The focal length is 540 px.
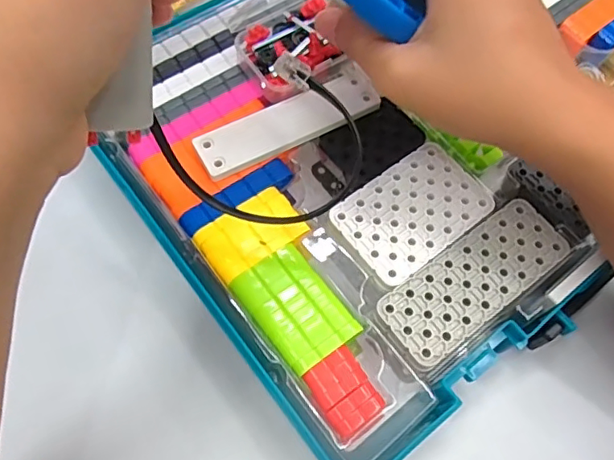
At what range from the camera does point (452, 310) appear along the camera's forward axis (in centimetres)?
25.4

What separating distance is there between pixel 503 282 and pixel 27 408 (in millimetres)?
236

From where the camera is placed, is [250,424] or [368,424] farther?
[250,424]

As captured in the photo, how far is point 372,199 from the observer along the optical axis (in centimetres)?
27.6

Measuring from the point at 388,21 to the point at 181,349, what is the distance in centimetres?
18.5

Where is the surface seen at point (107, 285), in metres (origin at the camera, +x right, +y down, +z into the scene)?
(-0.108, 0.030, 0.291)

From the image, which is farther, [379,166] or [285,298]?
[379,166]

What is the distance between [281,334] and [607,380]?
177 mm

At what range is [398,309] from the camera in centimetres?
25.2

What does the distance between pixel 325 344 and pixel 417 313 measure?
0.05 m

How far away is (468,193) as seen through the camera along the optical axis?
0.920 feet

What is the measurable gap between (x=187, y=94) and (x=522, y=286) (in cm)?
19.9

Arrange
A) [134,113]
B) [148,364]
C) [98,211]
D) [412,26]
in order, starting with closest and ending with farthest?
[134,113] → [412,26] → [148,364] → [98,211]

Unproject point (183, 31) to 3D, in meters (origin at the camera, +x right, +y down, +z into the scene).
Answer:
(-0.071, -0.113, 0.308)

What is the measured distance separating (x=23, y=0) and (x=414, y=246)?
0.20m

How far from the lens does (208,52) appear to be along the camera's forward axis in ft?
1.00

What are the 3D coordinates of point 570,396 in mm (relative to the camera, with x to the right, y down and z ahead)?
(136, 85, 278)

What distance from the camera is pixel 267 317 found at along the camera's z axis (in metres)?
0.25

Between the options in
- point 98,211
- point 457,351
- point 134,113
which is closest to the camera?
point 134,113

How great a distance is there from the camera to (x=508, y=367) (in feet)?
0.93

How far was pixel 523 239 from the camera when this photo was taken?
271 mm

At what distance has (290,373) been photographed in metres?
0.24

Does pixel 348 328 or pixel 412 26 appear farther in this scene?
pixel 348 328
